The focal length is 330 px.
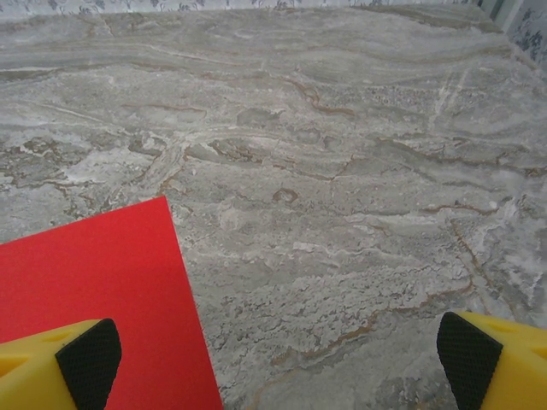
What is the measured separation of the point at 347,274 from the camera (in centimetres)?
17.1

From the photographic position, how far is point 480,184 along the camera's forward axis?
208 mm

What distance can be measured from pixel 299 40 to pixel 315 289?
0.824 feet

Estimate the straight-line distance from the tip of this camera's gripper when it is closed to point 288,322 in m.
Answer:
0.067

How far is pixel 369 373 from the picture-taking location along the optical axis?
0.143 meters

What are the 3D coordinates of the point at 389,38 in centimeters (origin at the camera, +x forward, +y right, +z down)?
(32.0, 11.1, -16.1)

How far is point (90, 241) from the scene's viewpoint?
0.184 m

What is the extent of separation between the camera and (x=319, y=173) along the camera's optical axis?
8.43 inches

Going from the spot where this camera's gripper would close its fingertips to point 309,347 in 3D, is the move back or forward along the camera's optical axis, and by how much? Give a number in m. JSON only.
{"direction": "forward", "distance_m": 0.057}

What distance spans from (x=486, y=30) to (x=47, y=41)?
43.2cm

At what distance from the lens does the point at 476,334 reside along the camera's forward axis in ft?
0.254

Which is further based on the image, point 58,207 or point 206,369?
point 58,207

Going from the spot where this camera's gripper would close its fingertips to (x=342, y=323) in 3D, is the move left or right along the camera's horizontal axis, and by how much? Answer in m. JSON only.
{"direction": "right", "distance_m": 0.031}

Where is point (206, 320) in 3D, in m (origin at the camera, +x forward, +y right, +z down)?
(0.157, -0.032, 0.055)

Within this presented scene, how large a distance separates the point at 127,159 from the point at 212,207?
73 mm

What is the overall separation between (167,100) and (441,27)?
0.282 metres

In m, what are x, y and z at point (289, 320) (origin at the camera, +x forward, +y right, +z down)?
(0.157, 0.007, 0.054)

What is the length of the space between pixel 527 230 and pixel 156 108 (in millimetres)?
259

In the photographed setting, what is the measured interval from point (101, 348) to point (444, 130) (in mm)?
246

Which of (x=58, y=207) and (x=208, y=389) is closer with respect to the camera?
(x=208, y=389)

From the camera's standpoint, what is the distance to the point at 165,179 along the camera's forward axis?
211 millimetres

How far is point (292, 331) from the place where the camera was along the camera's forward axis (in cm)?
15.4

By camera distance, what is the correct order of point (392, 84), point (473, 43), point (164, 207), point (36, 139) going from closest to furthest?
1. point (164, 207)
2. point (36, 139)
3. point (392, 84)
4. point (473, 43)

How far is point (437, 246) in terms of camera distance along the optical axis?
0.596 ft

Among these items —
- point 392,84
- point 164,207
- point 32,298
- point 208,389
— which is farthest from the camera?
point 392,84

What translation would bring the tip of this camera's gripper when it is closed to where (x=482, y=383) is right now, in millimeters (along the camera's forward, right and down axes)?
(-17, 47, 6)

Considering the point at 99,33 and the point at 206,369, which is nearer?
the point at 206,369
